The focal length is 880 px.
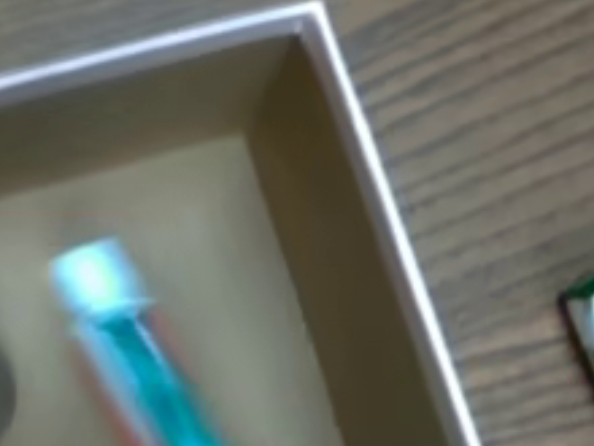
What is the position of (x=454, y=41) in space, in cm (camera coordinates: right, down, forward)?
(5.2, -6.1, 30.8)

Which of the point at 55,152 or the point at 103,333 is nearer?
the point at 55,152

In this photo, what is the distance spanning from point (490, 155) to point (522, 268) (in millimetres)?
38

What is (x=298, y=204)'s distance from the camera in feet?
0.800

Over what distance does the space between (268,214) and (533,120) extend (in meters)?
0.096

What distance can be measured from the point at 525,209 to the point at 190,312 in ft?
0.375

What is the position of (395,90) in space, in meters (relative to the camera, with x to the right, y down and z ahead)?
(0.031, -0.044, 0.301)

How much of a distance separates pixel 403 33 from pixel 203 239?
0.323 feet

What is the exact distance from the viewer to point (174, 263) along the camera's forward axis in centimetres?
27.5

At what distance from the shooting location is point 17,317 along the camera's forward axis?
0.862 feet

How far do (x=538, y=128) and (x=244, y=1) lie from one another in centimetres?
10.6

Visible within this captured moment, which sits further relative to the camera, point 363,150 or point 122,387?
point 122,387

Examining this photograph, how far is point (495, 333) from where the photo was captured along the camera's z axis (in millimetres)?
293

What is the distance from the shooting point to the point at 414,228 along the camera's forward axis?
293mm

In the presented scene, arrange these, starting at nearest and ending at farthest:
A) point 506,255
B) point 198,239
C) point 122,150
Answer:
point 122,150, point 198,239, point 506,255

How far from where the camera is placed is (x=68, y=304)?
0.266 m

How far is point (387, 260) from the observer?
18.3 cm

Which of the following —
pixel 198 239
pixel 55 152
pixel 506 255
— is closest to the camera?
pixel 55 152

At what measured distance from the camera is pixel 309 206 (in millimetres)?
231

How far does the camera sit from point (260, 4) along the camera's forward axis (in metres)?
0.297

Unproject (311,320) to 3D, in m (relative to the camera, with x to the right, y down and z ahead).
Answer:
(0.003, 0.029, 0.273)

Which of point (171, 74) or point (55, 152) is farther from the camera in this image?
point (55, 152)
